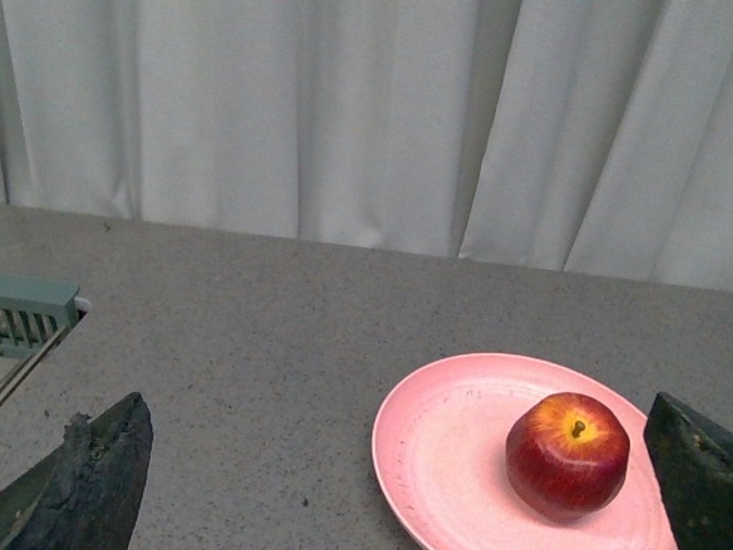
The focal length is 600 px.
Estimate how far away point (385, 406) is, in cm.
46.4
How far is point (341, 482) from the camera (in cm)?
43.6
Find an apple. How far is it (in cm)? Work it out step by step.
Location: (568, 444)
Opposite edges: (523, 501), (611, 412)
Apparent size = sqrt((611 - 523)^2 + (501 - 412)^2) = 125 px
Real size: about 8.4 cm
Depth = focal length * real size / apparent size = 600 * 8.4 / 125 = 40.3 cm
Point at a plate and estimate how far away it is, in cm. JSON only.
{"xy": [443, 422], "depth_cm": 48.5}
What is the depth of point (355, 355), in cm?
56.3
